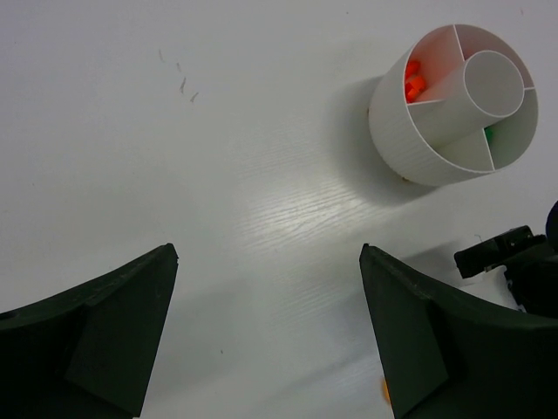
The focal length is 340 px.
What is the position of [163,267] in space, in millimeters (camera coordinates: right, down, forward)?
(-46, 23, 133)

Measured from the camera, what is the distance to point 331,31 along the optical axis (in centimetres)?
40.0

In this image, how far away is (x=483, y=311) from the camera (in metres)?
0.075

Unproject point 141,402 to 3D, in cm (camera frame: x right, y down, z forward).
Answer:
(-4.7, 6.5, 11.4)

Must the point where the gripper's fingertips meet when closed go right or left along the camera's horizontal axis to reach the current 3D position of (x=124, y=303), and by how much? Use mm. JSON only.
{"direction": "left", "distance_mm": 40}

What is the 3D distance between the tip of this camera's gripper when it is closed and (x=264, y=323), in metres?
0.214

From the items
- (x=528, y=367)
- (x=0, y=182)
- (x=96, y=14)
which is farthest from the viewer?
(x=96, y=14)

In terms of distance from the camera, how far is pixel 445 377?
7.4cm

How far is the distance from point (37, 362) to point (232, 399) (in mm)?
301

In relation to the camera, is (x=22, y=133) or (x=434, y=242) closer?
(x=22, y=133)

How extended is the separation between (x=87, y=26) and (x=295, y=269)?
326 mm

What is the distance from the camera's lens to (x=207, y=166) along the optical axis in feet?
1.149

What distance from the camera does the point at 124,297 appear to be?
0.329ft

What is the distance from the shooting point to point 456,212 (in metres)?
0.403

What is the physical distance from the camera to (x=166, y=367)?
12.49 inches

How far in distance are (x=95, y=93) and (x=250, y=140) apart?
16.0 cm

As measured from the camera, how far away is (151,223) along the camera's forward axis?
0.332 metres

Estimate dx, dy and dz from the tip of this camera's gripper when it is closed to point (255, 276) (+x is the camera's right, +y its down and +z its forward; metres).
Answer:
(-0.021, 0.049, 0.196)

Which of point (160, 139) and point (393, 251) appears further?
point (393, 251)

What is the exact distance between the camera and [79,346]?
0.259 feet

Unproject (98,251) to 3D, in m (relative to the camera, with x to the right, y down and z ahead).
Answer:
(-0.173, 0.040, 0.319)

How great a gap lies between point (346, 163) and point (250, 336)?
0.209m

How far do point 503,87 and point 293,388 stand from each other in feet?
1.134

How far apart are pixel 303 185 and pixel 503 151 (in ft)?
0.666

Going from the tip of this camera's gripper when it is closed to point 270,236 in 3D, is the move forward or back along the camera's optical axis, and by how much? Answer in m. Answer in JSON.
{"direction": "forward", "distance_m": 0.204}

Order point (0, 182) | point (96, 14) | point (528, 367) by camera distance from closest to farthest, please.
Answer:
point (528, 367) → point (0, 182) → point (96, 14)

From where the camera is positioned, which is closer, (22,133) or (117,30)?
(22,133)
